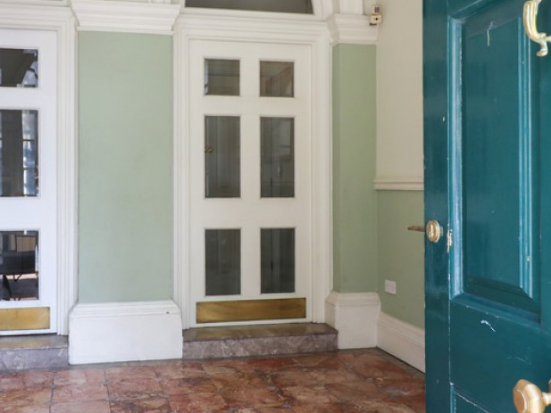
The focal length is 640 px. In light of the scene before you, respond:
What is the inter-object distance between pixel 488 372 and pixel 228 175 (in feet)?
11.3

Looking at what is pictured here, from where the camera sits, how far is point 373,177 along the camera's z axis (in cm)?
465

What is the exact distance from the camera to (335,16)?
449 centimetres

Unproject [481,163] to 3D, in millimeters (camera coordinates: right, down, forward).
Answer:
(416, -89, 1315)

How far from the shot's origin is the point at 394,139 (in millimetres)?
4382

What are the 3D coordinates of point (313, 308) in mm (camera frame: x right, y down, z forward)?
(271, 747, 4844)

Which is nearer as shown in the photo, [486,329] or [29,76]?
[486,329]

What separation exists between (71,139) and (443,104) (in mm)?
3236

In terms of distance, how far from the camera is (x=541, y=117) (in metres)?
1.09

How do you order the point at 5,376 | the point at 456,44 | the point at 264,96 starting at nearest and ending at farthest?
1. the point at 456,44
2. the point at 5,376
3. the point at 264,96

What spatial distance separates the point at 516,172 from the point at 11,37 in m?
3.82

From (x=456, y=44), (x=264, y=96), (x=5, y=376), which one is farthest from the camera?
(x=264, y=96)

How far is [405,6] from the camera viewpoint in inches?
163

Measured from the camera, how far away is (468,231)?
1.38 m

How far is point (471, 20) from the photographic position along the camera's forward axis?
1347 millimetres

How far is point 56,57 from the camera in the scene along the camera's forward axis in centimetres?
419

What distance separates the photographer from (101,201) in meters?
4.14

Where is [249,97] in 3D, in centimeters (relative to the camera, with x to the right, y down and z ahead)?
(-19, -80, 460)

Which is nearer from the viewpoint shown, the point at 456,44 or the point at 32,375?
the point at 456,44

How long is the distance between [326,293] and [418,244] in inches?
37.1

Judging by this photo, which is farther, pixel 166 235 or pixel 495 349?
pixel 166 235

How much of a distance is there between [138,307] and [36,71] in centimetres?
174

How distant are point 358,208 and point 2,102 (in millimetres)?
2582
